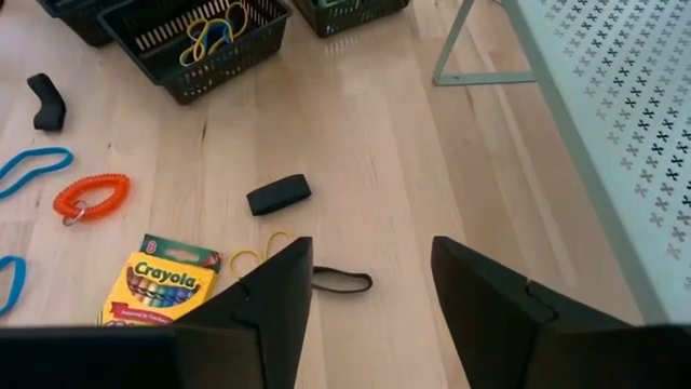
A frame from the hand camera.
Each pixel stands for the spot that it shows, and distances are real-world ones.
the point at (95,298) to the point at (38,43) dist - 29.9 centimeters
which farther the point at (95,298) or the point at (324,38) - the point at (324,38)
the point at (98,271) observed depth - 28.6 centimeters
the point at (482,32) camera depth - 44.4 centimeters
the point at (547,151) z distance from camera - 37.3 centimeters
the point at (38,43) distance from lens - 38.0 centimeters
